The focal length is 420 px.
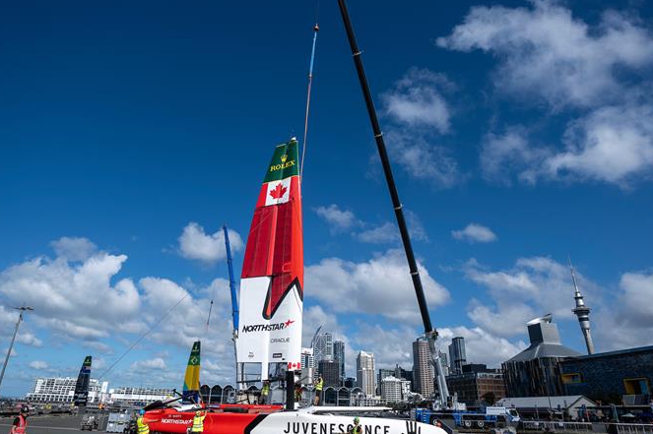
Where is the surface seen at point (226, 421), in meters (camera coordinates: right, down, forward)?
(-3.90, 7.92, 16.49)

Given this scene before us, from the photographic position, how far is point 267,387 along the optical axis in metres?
18.2

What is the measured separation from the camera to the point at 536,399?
65404 mm

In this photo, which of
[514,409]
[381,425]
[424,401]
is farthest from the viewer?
[514,409]

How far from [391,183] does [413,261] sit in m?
5.47

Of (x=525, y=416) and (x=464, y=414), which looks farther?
(x=525, y=416)

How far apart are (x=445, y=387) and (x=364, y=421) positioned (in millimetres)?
16076

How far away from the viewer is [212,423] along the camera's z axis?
1667 centimetres

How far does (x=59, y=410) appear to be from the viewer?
5631 centimetres

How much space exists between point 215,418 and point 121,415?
13309mm

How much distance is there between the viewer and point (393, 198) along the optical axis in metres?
28.5

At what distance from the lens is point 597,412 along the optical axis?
151ft

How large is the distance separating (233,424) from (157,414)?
4367 millimetres

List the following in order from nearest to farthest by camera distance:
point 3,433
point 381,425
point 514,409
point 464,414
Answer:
point 381,425
point 3,433
point 464,414
point 514,409

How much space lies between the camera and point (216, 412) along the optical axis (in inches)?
673

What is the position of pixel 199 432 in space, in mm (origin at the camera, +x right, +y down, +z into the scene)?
(-4755, 8039, 15883)

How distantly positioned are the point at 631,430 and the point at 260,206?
24.6 m

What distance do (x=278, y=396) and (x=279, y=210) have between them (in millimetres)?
8231

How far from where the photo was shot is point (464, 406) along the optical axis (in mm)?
30979

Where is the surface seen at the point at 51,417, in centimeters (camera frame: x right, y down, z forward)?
(-2999, 2187, 4605)

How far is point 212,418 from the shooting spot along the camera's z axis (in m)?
16.8

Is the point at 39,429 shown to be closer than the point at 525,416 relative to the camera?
Yes

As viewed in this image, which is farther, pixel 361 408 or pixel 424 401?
pixel 424 401
